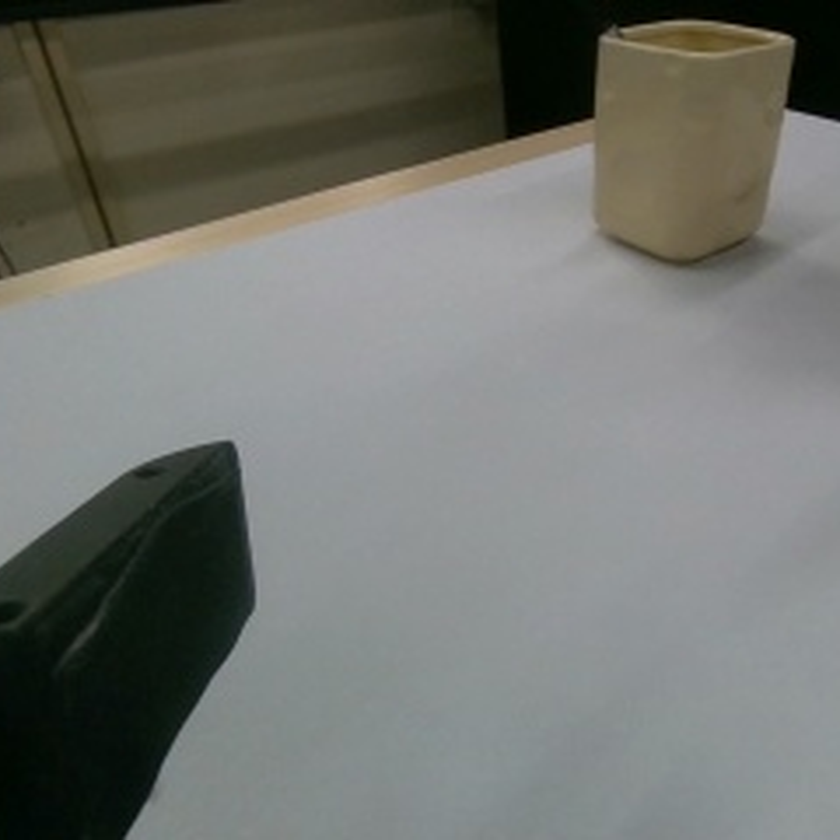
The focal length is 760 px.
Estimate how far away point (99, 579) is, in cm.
6.6
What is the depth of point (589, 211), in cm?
47.8
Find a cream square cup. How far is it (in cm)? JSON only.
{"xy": [691, 75], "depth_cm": 35.6}
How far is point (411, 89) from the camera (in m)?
1.650
